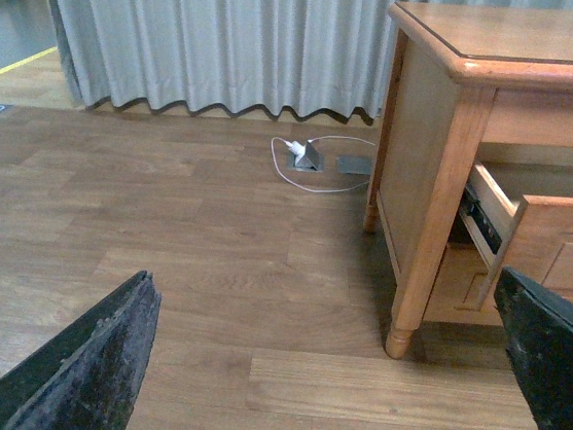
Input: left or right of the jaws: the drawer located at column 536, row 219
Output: I'm going with right.
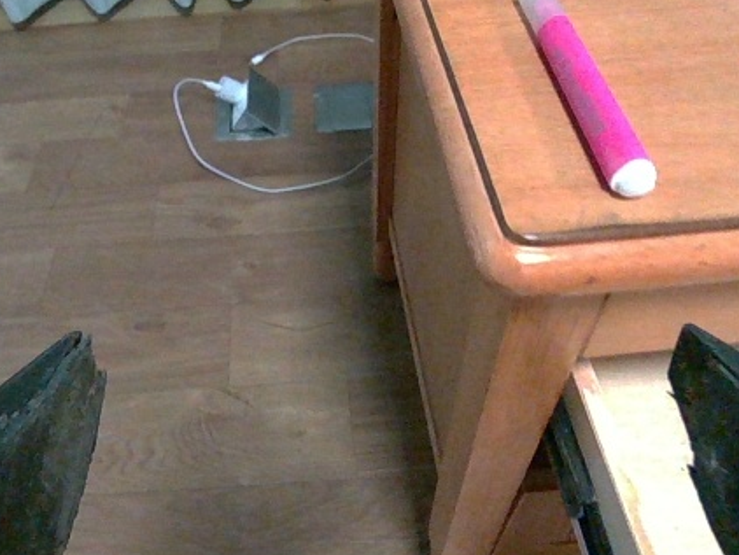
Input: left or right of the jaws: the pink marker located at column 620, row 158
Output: I'm going with right.
